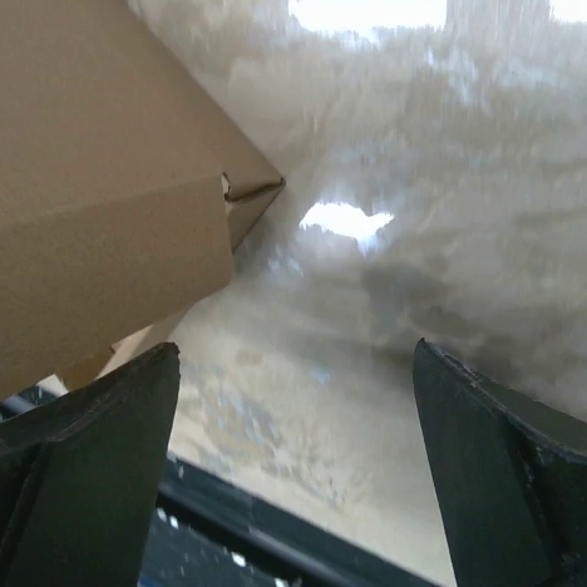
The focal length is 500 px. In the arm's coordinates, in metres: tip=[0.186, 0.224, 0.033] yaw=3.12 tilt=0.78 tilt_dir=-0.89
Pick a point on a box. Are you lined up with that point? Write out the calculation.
Box: at (64, 167)
Spot straight below the gripper: (330, 329)
Offset right in the image ≈ -0.022 m
Offset up in the image ≈ 0.057 m
Image right, in the arm's axes = (cos(yaw), sin(yaw)) = (cos(3.12), sin(3.12)) = (-1.000, 0.022)
Image up, in the arm's axes = (-sin(yaw), cos(yaw)) = (-0.022, -1.000)
Move = offset right * image right + offset up * image up = -0.022 * (-1.000, 0.022) + 0.057 * (-0.022, -1.000) = (0.021, -0.057) m
Target = tip + move = (0.186, 0.224) + (0.021, -0.057) = (0.207, 0.167) m
Distance to move = sqrt(0.021^2 + (-0.057)^2) = 0.061 m
Lined up (within 0.02 m)? 0.061 >= 0.02, so no
